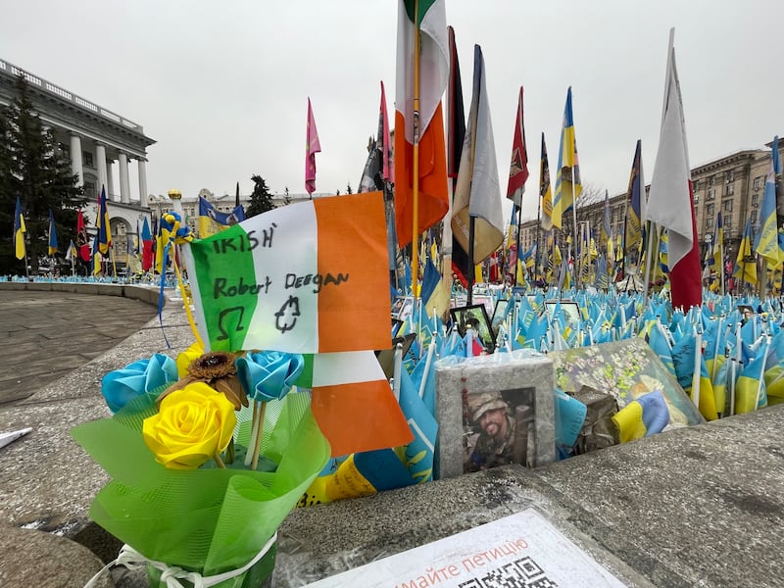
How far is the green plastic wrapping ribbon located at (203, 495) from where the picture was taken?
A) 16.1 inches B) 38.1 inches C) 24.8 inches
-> A)
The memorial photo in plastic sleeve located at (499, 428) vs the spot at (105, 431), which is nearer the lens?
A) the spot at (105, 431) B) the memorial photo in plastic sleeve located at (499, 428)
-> A)
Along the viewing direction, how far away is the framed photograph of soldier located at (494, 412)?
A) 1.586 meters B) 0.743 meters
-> B)
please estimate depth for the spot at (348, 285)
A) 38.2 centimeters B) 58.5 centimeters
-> B)
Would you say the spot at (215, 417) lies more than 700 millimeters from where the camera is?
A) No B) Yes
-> A)
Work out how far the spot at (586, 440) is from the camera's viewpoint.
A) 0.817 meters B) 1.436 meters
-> A)
